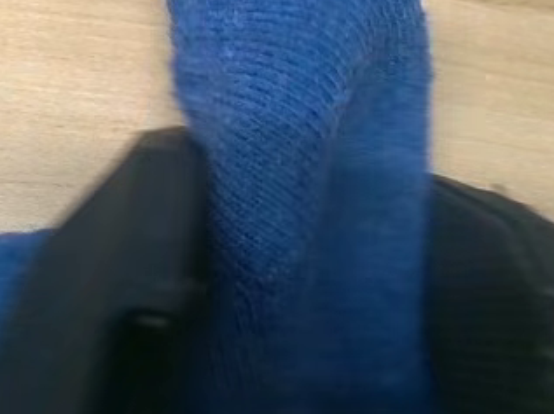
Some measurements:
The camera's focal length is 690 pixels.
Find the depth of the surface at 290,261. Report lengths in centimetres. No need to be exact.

8 centimetres

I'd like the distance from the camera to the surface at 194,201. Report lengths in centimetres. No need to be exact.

7 centimetres

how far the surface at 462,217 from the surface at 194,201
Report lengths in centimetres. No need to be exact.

3 centimetres

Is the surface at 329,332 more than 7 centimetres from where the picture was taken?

yes

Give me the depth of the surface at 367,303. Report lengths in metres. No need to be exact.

0.09 metres

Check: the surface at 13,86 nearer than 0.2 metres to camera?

yes

